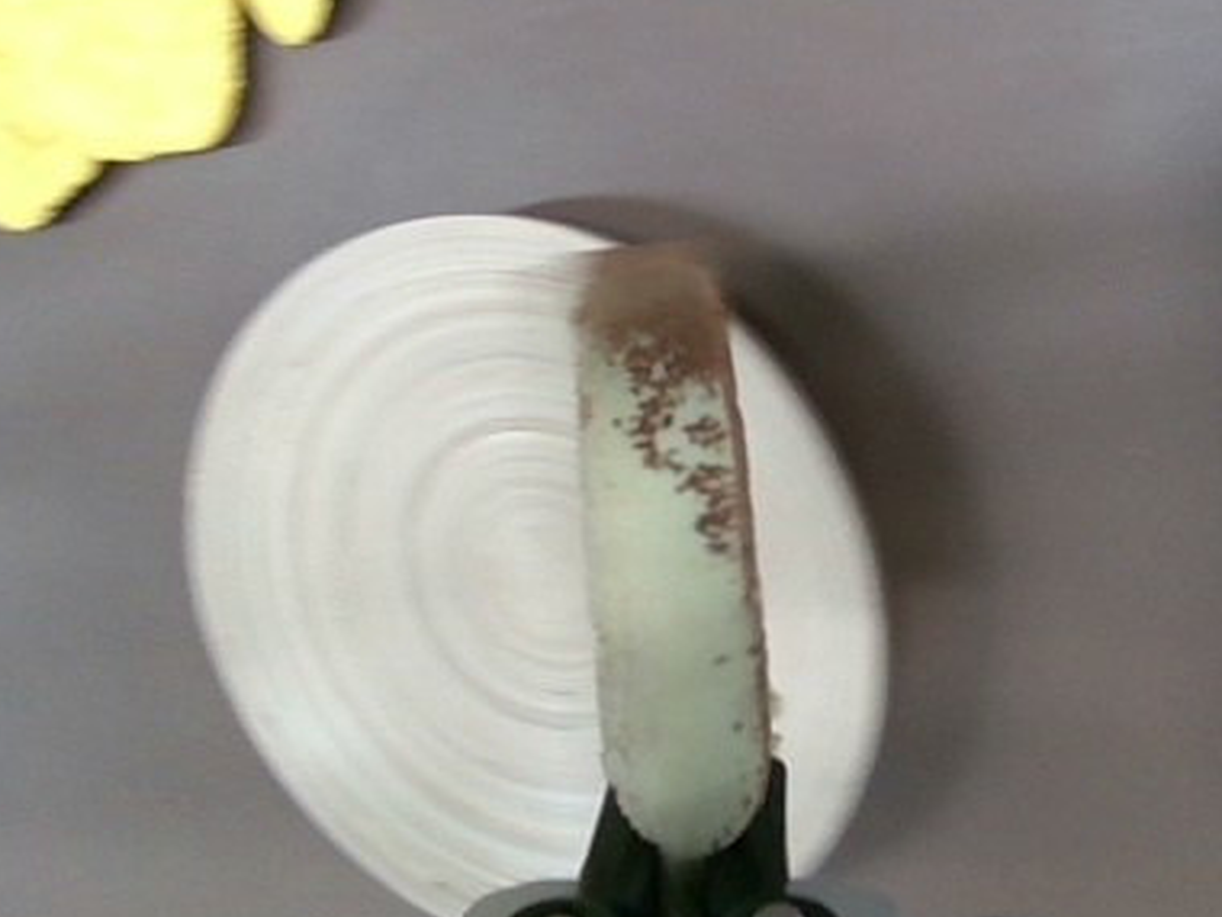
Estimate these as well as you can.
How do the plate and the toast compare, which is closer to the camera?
toast
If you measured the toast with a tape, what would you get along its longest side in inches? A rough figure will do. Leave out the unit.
3
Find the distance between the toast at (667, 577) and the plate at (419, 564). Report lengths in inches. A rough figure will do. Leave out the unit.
16
